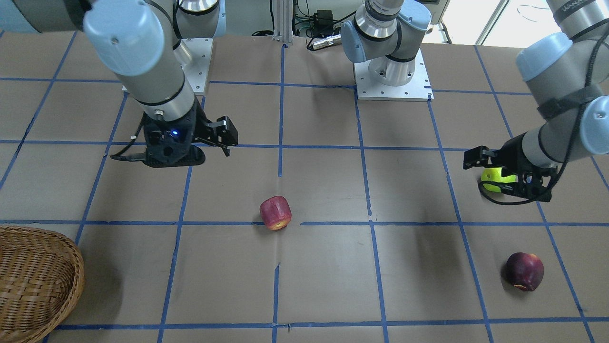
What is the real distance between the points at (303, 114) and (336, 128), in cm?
11.7
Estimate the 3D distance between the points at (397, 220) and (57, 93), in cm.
109.7
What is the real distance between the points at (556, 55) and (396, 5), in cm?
40.4
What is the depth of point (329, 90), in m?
1.092
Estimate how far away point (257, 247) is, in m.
0.818
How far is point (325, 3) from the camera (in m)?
2.379
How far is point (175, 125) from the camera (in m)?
0.480
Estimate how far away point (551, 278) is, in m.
0.815
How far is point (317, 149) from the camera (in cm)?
97.4
